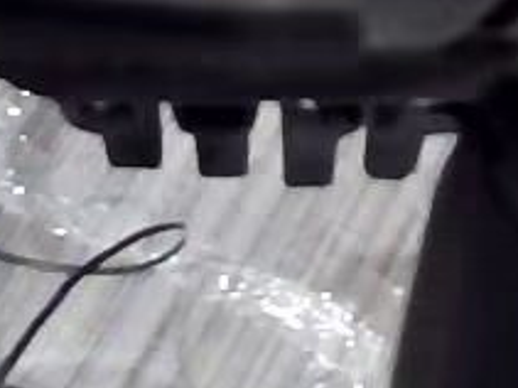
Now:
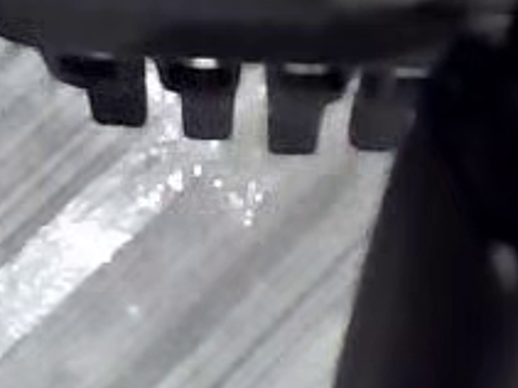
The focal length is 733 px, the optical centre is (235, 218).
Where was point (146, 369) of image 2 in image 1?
out of view
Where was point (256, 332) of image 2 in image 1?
out of view
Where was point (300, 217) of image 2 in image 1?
out of view
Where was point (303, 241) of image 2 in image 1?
out of view
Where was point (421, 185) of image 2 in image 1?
on the gripper
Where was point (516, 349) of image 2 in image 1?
on the gripper
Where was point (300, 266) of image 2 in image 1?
out of view
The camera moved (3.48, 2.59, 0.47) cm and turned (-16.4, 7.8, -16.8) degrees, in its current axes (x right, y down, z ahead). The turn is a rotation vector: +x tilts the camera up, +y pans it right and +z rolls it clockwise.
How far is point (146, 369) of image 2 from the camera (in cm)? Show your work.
Same point in image 1: out of view, so can't triangulate
Depth by eye ≈ 63.6 cm
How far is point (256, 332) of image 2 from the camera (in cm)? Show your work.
Same point in image 1: out of view, so can't triangulate
Depth by eye ≈ 65.3 cm
